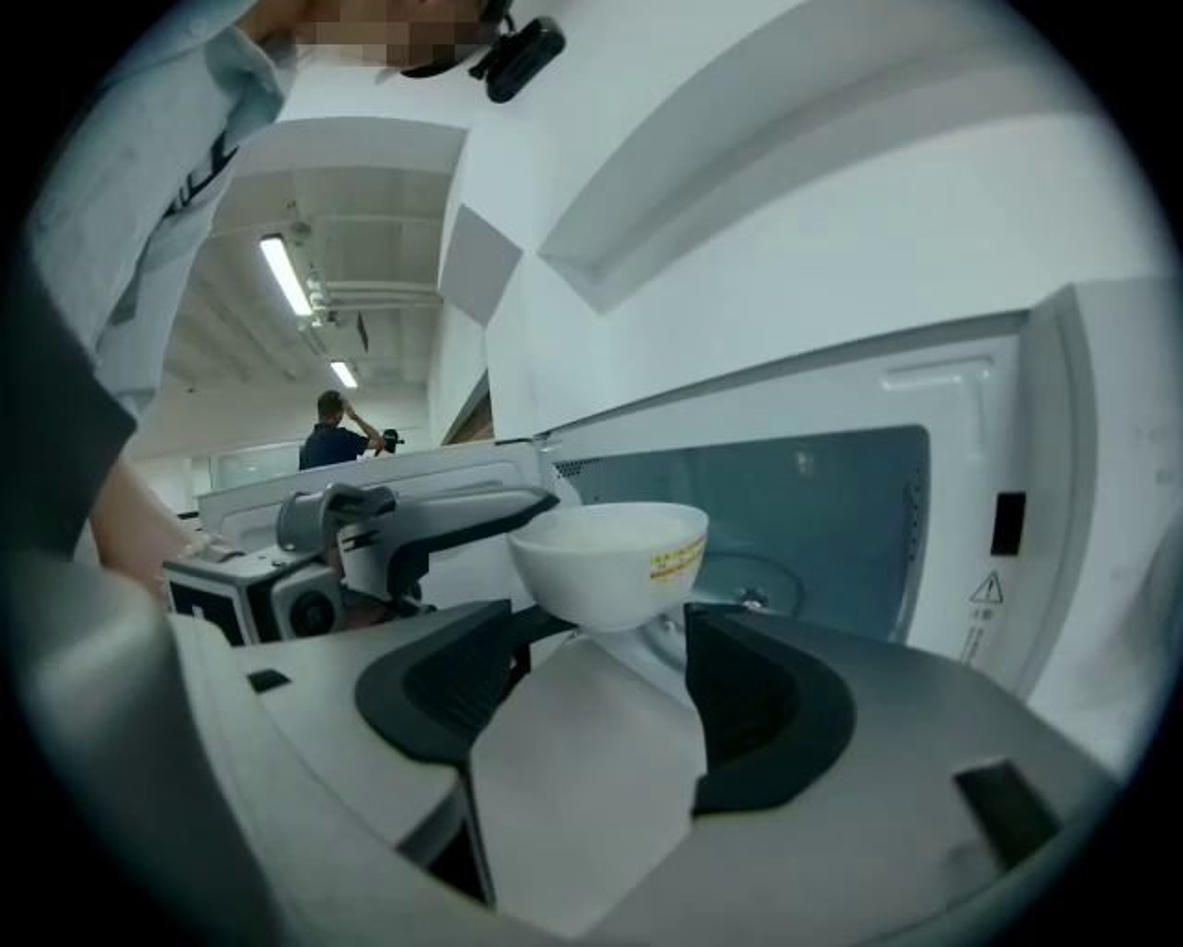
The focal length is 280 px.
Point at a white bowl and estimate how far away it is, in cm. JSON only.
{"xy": [610, 566], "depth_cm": 9.4}
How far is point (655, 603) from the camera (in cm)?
10.0
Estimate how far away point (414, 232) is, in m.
1.581
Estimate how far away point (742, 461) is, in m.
0.369
